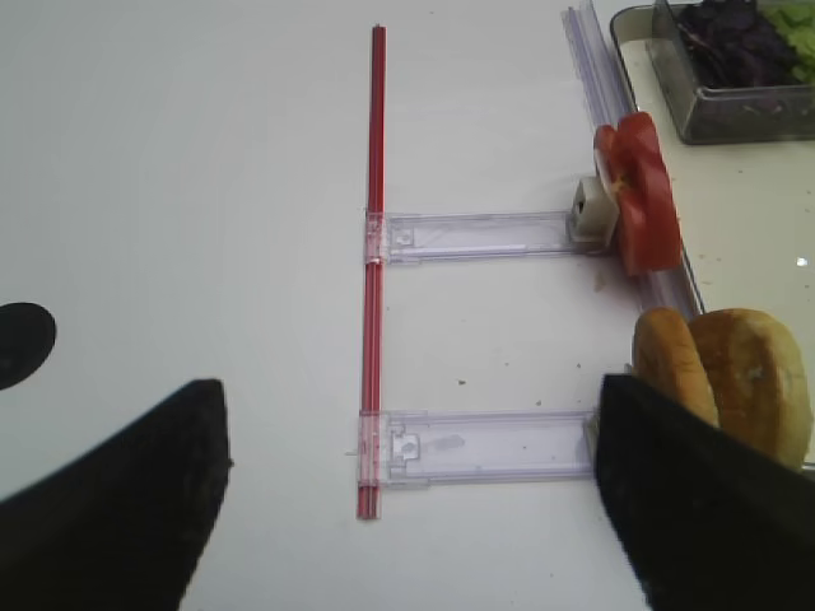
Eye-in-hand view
finger-to-plain bun halves at [732, 383] gap: 21.1 centimeters
